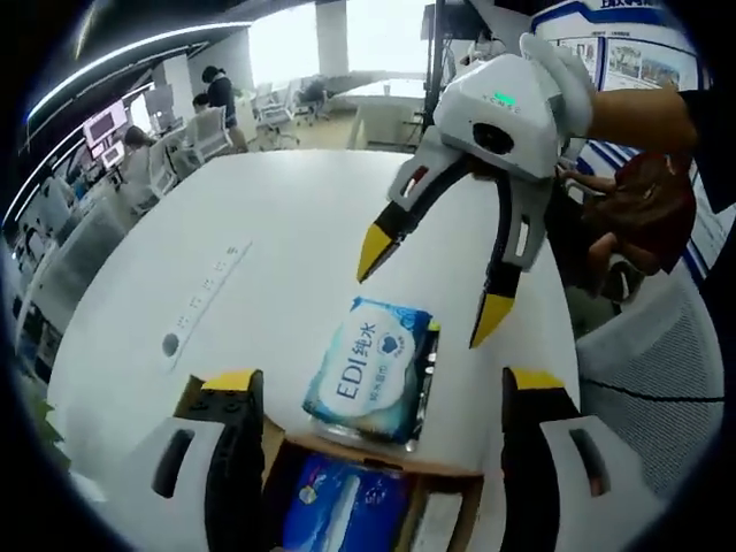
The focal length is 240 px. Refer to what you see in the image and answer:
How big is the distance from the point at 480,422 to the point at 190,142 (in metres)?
3.222

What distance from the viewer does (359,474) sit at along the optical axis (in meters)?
0.143

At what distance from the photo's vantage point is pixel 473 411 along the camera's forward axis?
22.5 centimetres

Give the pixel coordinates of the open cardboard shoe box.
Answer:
(380,489)

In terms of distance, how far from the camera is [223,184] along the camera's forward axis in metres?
0.607

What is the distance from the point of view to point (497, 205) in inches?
19.43

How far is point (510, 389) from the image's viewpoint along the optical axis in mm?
84

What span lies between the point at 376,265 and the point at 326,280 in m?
0.186

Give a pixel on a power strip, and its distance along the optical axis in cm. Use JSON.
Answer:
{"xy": [205, 299], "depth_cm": 32.7}

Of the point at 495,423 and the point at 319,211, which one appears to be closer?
the point at 495,423

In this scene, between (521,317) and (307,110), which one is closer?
(521,317)

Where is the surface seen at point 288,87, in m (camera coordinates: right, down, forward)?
(-1.580, -3.106, 3.185)

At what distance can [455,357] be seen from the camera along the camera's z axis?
0.895 feet

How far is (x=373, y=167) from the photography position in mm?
609

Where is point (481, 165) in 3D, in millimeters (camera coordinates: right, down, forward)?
(73, -72, 152)

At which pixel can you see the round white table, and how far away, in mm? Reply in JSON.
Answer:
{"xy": [265, 230], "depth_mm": 439}

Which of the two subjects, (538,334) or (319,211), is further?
(319,211)

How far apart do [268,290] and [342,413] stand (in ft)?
0.757

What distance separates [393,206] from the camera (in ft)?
0.569

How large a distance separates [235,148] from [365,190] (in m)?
2.837
